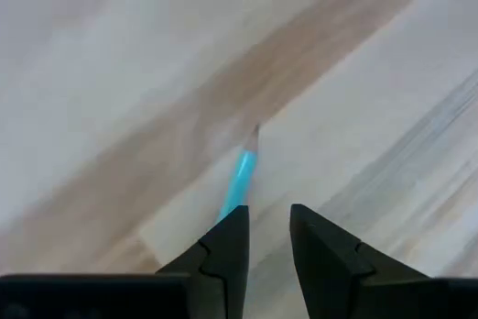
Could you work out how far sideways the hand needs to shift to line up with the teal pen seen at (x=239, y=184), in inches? left by 0.5 inches
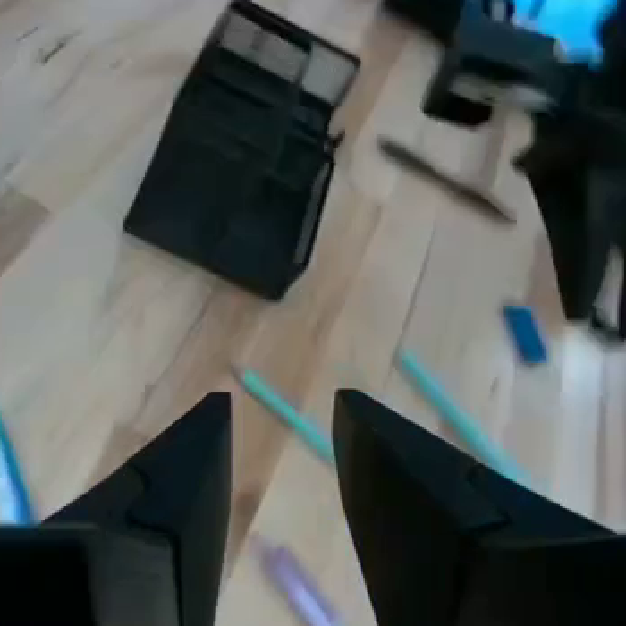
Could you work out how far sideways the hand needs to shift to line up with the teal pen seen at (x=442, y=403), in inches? right by 4.7 inches
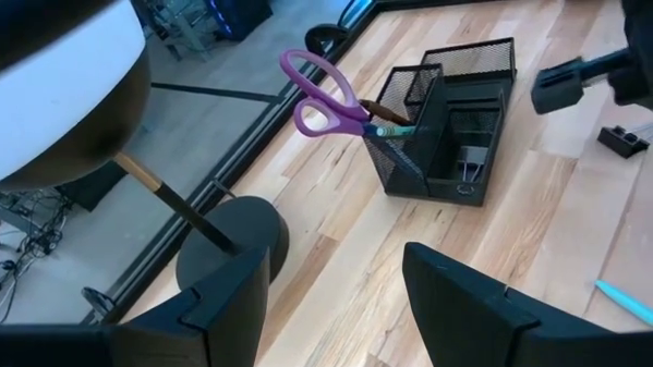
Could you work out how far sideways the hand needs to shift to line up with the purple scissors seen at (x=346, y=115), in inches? right by 1.0 inches
